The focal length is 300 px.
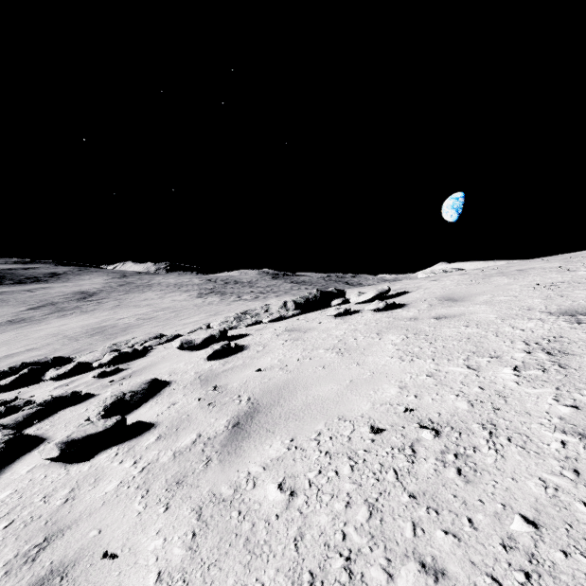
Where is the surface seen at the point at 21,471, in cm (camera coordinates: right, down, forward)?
(-240, 159, 264)

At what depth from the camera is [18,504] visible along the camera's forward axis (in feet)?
6.94

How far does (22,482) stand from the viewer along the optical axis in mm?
2433

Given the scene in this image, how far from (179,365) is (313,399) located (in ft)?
11.7

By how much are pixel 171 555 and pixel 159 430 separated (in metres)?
1.57

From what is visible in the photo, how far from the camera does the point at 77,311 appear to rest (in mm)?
32368

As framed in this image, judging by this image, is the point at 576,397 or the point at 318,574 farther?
the point at 576,397

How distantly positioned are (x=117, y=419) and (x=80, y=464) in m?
0.44

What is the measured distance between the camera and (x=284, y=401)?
104 inches

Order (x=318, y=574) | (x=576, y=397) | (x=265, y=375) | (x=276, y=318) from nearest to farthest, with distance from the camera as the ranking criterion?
(x=318, y=574) < (x=576, y=397) < (x=265, y=375) < (x=276, y=318)

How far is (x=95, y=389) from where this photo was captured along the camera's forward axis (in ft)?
17.0

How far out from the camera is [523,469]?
130 cm

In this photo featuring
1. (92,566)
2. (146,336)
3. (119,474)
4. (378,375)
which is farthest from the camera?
(146,336)

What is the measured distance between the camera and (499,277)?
6327 millimetres

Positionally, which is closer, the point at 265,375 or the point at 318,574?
the point at 318,574

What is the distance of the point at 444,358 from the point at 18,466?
13.2 ft

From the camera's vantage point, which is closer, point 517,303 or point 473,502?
point 473,502

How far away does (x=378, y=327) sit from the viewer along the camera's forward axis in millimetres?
4350

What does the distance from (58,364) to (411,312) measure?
9115mm

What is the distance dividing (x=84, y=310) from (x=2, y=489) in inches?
1476

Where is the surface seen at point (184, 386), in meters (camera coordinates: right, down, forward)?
(-1.43, 1.24, 3.95)

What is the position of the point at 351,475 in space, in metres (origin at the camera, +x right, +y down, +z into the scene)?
(0.30, 0.94, 1.54)

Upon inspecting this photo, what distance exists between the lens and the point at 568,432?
56.8 inches
